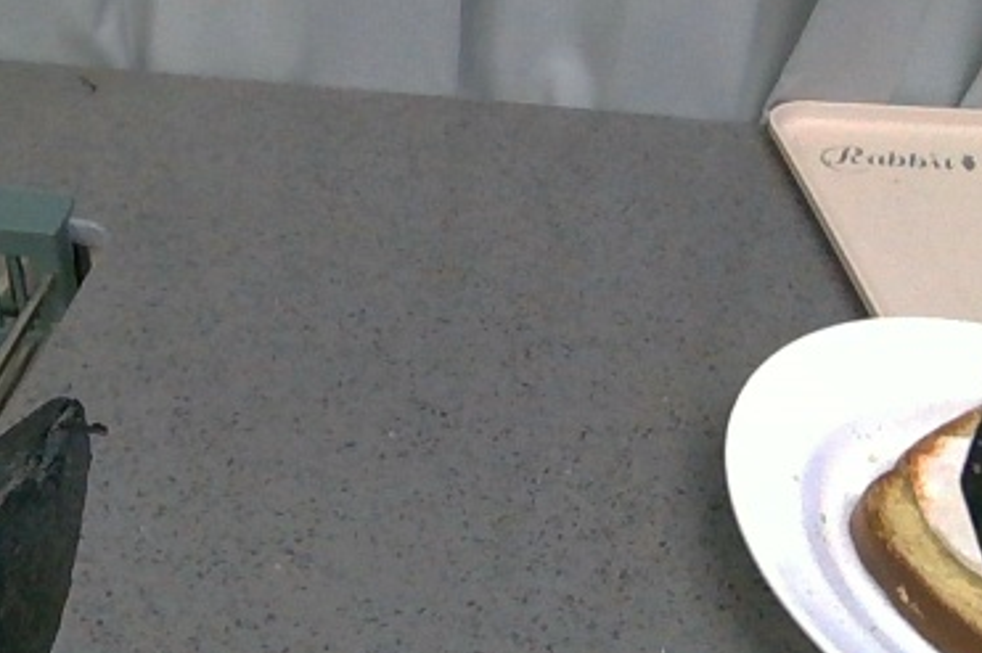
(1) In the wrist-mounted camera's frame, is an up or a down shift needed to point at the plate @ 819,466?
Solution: Down
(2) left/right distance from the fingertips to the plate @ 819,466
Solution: 14.7 centimeters right
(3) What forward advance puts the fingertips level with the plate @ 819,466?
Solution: 23.5 centimeters
